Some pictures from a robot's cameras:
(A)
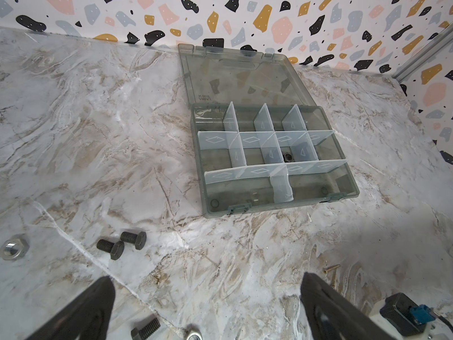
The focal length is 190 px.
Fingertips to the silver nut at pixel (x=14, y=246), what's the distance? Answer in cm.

30.9 centimeters.

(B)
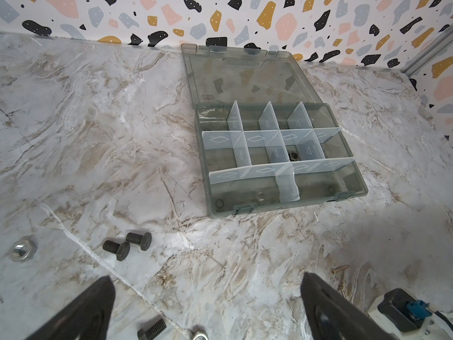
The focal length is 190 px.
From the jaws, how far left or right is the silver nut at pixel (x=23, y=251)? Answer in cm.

25.3 centimeters to the left.

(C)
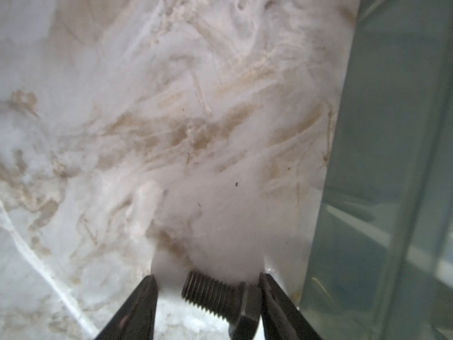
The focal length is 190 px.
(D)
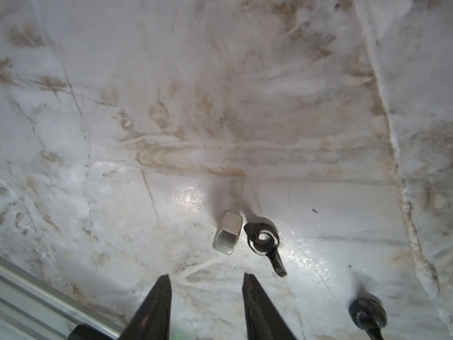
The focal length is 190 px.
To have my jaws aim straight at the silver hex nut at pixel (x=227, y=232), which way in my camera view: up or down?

Up.

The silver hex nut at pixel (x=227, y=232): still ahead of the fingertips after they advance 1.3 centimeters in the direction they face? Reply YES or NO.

YES.

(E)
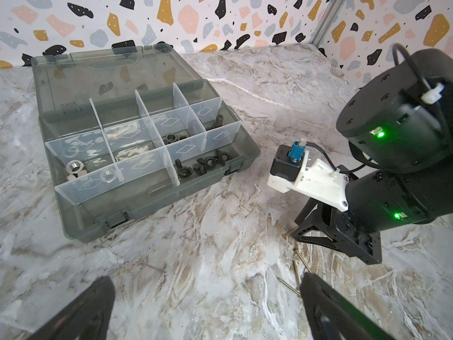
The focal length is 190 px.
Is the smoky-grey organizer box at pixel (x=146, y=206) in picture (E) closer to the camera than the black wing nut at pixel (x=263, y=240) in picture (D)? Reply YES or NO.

NO.

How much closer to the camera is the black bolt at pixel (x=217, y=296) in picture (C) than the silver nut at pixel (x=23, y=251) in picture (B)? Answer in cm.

17.5 centimeters.

